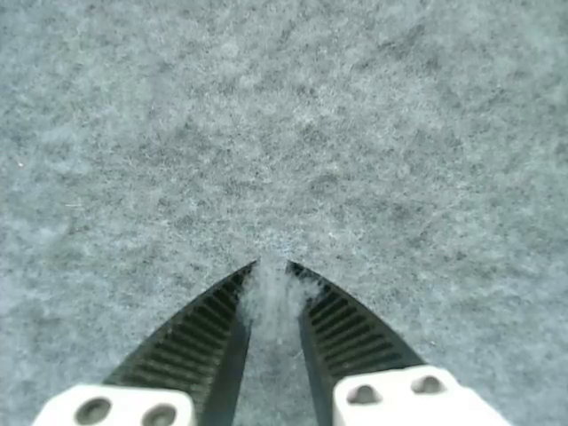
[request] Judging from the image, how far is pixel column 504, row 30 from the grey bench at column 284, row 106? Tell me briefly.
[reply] Roughly 8.0 cm.
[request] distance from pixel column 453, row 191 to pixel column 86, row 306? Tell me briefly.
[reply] It comes to 13.1 cm.
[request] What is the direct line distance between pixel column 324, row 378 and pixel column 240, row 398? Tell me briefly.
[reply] Estimated: 6.0 cm.
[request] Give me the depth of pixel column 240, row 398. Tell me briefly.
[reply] About 13.2 cm.
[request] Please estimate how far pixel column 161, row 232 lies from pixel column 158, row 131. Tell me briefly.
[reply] Somewhere around 3.6 cm.
